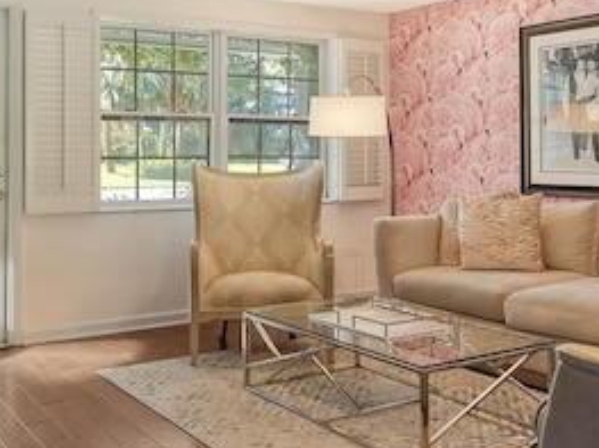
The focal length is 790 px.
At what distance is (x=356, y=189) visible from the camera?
5747mm

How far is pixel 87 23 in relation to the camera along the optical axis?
4502mm

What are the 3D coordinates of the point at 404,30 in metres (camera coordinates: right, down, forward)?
(0.75, -1.41, 5.74)

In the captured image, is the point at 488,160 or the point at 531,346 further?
the point at 488,160

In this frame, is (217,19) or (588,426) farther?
(217,19)

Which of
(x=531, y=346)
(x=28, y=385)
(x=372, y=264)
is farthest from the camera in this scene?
(x=372, y=264)

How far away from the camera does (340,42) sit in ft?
18.3

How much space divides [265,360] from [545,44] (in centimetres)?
248

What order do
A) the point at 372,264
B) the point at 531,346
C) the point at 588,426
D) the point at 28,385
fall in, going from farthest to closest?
1. the point at 372,264
2. the point at 28,385
3. the point at 531,346
4. the point at 588,426

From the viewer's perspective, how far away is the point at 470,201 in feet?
15.1

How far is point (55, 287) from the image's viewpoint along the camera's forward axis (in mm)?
4547

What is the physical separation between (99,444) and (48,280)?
171 cm

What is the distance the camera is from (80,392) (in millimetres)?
3640

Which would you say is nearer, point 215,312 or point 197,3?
point 215,312

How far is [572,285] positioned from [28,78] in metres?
3.05

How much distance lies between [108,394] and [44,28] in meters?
2.11

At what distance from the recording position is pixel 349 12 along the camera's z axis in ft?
18.6

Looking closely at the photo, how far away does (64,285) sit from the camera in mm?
4581

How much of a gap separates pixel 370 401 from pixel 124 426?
3.52ft

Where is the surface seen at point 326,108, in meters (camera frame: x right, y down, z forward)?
(0.15, -0.69, 4.68)

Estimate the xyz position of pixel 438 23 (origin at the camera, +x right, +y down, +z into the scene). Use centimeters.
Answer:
(95, -139, 547)

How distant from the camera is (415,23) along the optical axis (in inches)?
222

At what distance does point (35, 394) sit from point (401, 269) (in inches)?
82.2
